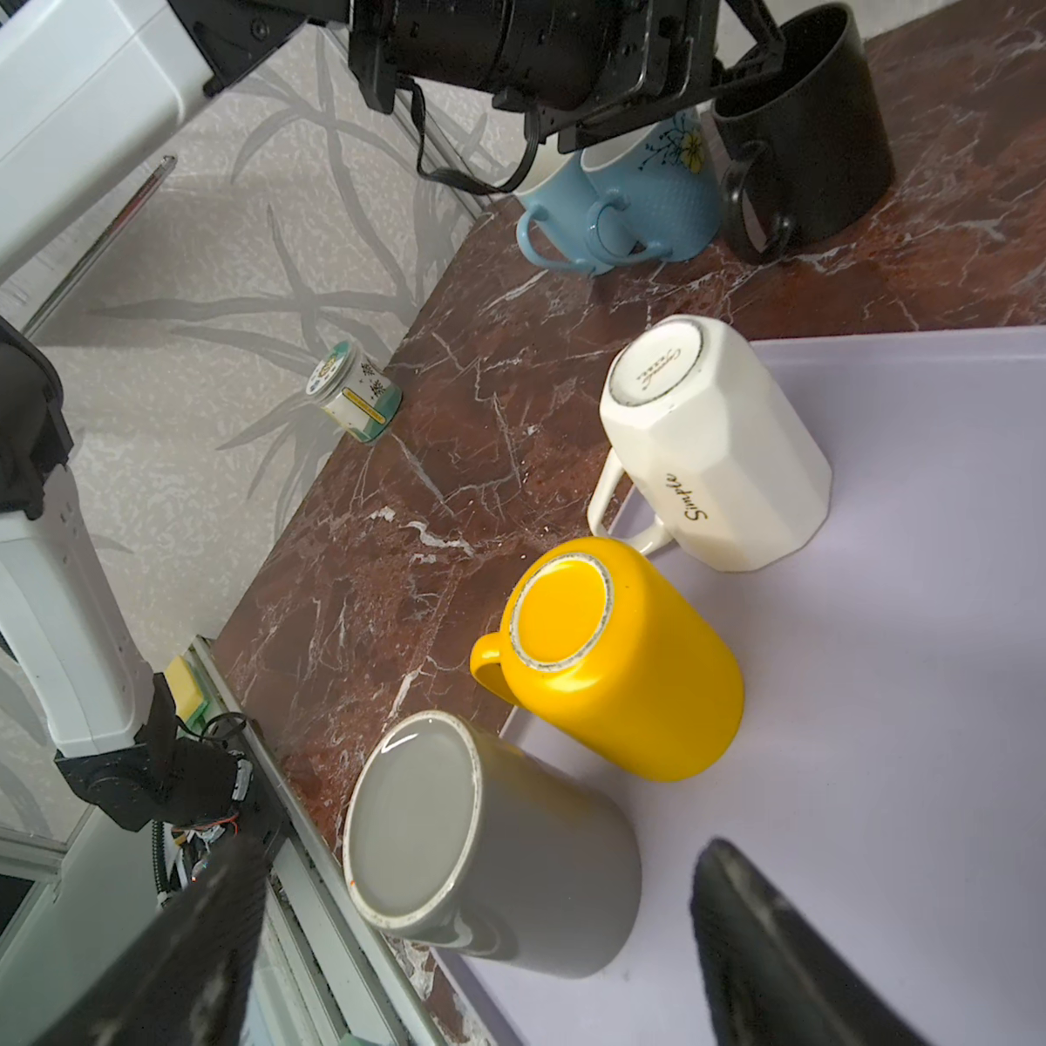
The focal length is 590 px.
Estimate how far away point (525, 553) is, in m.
0.438
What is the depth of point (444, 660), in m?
0.441
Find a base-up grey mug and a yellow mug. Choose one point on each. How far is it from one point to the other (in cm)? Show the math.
Base-up grey mug: at (493, 862), depth: about 21.0 cm
Yellow mug: at (604, 655), depth: about 22.6 cm
Difference across the image: about 7.8 cm
Depth difference = 22.6 - 21.0 = 1.6 cm
Total distance = sqrt(difference across the image^2 + depth difference^2) = sqrt(7.8^2 + 1.6^2) = 8.0 cm
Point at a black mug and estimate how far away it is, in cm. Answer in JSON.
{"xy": [801, 128], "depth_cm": 34.2}
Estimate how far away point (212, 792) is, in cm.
48.7
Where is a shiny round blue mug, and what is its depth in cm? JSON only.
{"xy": [557, 193], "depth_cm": 49.3}
